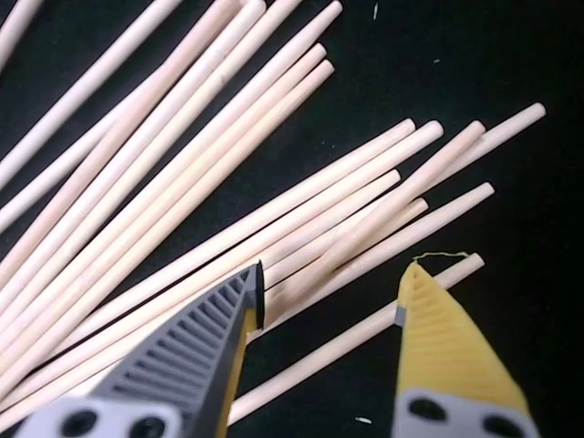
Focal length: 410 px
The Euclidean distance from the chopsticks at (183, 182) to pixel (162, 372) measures 0.070 m.
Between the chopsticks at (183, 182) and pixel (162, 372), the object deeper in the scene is the chopsticks at (183, 182).
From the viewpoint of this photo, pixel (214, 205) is 0.138 m away.
